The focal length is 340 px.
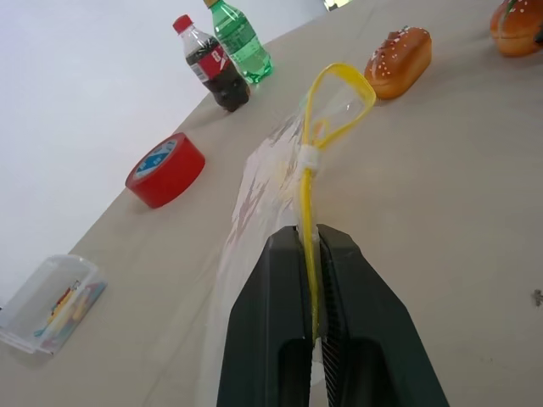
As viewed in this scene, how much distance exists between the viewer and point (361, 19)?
0.523 meters

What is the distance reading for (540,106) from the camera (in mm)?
203

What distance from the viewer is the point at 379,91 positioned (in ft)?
1.019

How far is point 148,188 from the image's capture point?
1.466 feet

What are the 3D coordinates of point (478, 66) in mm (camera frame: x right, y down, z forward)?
(168, -114, 268)

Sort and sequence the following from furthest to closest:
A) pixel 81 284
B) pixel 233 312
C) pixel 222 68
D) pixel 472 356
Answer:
pixel 222 68 > pixel 81 284 > pixel 472 356 > pixel 233 312

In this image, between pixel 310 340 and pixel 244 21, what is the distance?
0.587 meters

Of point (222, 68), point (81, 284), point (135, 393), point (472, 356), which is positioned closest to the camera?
point (472, 356)

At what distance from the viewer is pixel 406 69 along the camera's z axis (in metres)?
0.300

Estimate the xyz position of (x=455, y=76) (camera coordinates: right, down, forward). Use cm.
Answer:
(15.4, -11.0, 27.8)

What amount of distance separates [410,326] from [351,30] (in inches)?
21.67

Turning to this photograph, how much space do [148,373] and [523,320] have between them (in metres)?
0.235

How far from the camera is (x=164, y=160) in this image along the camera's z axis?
453 mm

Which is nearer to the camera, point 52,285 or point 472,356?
point 472,356

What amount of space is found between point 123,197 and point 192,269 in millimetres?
353

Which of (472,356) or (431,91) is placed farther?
(431,91)

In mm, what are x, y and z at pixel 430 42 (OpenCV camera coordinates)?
(147, -152, 306)

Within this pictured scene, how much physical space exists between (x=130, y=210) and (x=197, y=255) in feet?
0.874

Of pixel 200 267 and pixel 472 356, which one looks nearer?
pixel 472 356

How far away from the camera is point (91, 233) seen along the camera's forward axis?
0.566 meters

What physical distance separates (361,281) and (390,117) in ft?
0.839

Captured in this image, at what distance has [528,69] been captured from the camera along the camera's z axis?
23.1cm

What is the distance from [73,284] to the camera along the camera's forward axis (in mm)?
405
